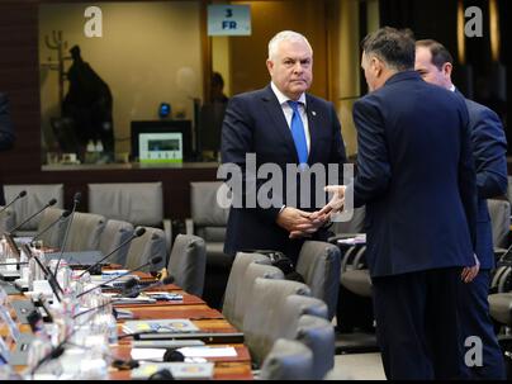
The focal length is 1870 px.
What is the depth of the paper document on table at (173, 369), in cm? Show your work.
Opposite edges: (130, 370), (214, 370)
Real size across the line of sight ≈ 22.2 cm
Size in pixels = 214 − 130 = 84 px
Distance = focal length × real size ÷ size in pixels = 1870 × 22.2 ÷ 84 = 494.2 cm
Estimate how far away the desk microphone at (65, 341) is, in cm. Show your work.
Opposite edges: (103, 301), (29, 377)
Real size across the line of sight ≈ 28.5 cm
Size in pixels = √((103 − 29)² + (377 − 301)²) = 106 px
Distance = focal length × real size ÷ size in pixels = 1870 × 28.5 ÷ 106 = 502.8 cm
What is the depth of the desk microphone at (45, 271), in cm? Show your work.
Opposite edges: (25, 243), (62, 297)
Real size across the line of sight ≈ 25.2 cm
Size in pixels = √((62 − 25)² + (297 − 243)²) = 65 px
Distance = focal length × real size ÷ size in pixels = 1870 × 25.2 ÷ 65 = 725.0 cm
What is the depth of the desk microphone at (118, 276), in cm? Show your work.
Opposite edges: (76, 297), (161, 257)
Real size across the line of sight ≈ 33.6 cm
Size in pixels = √((161 − 76)² + (297 − 257)²) = 94 px
Distance = focal length × real size ÷ size in pixels = 1870 × 33.6 ÷ 94 = 668.4 cm
